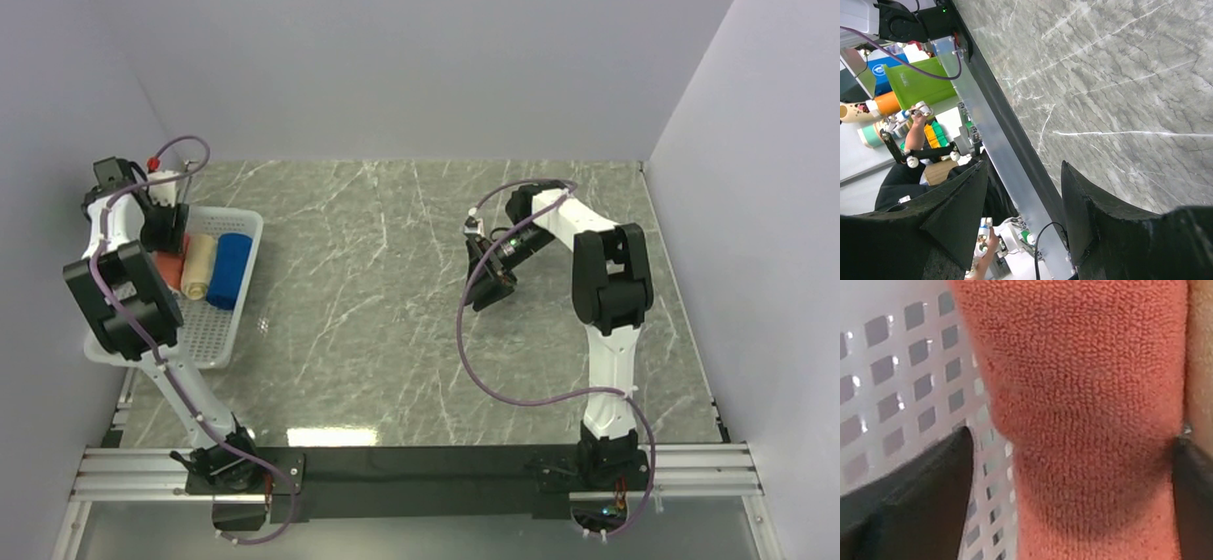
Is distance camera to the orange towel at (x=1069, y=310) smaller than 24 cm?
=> Yes
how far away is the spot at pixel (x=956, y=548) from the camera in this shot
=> 13.5 cm
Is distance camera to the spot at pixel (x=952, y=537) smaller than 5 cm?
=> No
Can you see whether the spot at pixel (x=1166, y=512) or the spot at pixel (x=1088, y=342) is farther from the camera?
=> The spot at pixel (x=1166, y=512)
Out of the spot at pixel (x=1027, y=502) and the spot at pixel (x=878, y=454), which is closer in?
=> The spot at pixel (x=878, y=454)
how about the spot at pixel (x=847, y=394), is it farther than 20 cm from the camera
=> No
